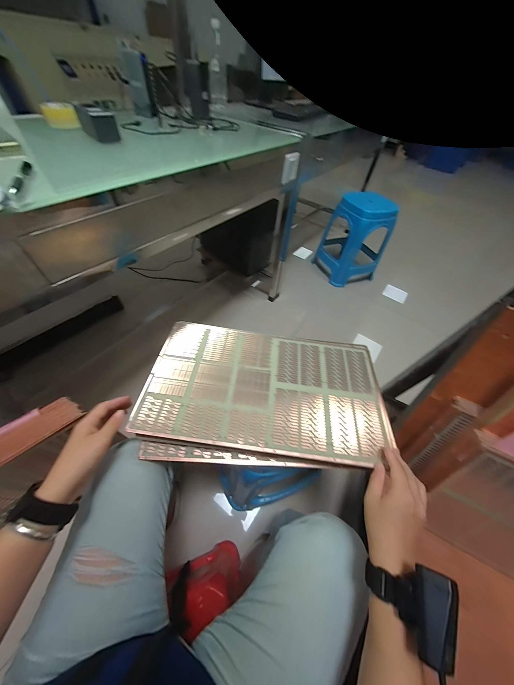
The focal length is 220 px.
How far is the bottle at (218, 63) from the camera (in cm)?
92.2
